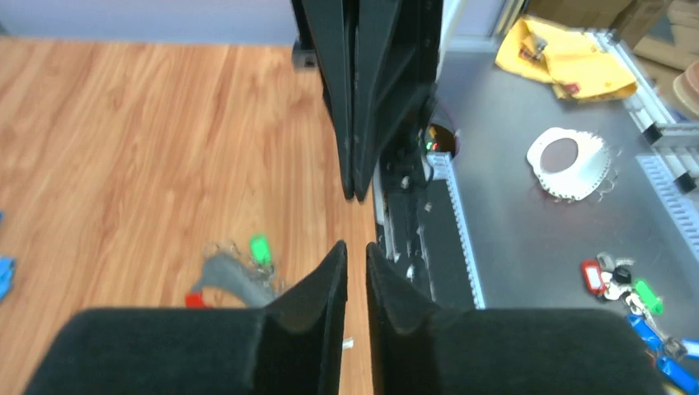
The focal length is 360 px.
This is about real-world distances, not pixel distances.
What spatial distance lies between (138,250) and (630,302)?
652 mm

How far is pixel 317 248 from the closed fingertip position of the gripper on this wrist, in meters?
0.341

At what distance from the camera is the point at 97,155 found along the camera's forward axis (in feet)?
1.762

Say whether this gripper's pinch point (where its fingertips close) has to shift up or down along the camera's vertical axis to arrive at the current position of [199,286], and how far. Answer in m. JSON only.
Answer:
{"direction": "down", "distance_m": 0.089}

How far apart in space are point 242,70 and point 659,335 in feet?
2.492

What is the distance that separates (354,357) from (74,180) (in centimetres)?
47.0

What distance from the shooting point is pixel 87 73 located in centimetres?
62.9

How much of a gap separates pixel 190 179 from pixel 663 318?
26.78 inches

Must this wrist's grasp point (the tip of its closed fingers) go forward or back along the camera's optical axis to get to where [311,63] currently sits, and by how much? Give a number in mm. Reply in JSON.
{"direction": "forward", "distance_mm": 47}

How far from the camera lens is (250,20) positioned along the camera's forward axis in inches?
28.23

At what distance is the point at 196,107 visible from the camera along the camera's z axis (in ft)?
1.984

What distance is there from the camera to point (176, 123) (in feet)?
1.914

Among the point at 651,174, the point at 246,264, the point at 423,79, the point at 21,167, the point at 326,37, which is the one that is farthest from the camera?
the point at 651,174

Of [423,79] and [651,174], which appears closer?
[423,79]

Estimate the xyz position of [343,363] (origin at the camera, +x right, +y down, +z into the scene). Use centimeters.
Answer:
(-1.4, 18.8, 41.0)

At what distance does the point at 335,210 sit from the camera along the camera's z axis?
51.6 centimetres

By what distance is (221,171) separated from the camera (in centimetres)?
53.9

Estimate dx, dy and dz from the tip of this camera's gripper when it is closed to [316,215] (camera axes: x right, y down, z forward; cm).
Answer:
(-5.6, 0.2, 36.2)

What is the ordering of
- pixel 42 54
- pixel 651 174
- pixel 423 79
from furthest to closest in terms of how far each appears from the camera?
pixel 42 54 > pixel 651 174 > pixel 423 79

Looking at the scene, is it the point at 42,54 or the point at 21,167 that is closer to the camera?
the point at 21,167

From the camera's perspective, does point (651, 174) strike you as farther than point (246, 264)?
Yes

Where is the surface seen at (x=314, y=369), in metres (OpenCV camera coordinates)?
(-0.007, 0.028, 0.059)

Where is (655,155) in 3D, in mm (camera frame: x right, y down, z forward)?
(530, -82, 621)

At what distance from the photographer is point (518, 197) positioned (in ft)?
1.805

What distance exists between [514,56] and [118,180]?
75.9 cm

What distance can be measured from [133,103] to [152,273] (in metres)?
0.323

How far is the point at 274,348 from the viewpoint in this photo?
4.4 centimetres
